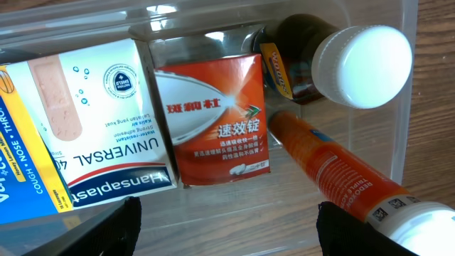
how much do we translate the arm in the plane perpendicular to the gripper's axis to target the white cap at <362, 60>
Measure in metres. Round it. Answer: 0.05 m right, 0.06 m up
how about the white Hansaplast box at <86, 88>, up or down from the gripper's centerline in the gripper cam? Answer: up
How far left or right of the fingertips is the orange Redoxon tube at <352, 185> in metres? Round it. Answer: 0.06 m right
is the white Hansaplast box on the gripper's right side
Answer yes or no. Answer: no
